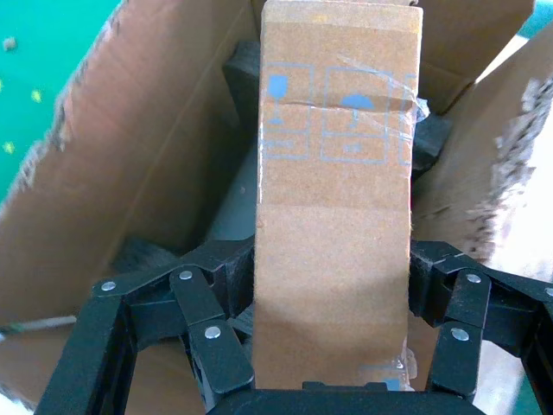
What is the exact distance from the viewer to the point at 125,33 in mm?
276

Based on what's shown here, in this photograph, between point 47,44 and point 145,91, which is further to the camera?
point 47,44

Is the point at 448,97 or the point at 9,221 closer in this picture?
the point at 9,221

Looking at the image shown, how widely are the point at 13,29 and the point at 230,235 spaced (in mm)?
374

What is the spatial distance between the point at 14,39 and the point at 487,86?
551 millimetres

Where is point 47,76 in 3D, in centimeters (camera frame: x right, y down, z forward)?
(-28.2, -16.1, 48.5)

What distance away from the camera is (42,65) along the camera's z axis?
487 millimetres

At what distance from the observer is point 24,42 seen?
49.1 centimetres

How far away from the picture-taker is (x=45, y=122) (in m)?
0.481

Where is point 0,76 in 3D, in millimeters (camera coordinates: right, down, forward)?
(-341, -162, 491)

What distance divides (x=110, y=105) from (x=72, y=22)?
11.14 inches

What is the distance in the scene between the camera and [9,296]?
27.2 cm

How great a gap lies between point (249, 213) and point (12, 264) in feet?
0.817

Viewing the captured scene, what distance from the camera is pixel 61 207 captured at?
0.933ft

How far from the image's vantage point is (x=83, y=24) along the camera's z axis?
0.486 m

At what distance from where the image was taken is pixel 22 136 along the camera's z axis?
0.482 m

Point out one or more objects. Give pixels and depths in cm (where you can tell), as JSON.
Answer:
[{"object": "box", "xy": [332, 216]}, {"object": "carton", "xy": [108, 172], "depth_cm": 31.5}]
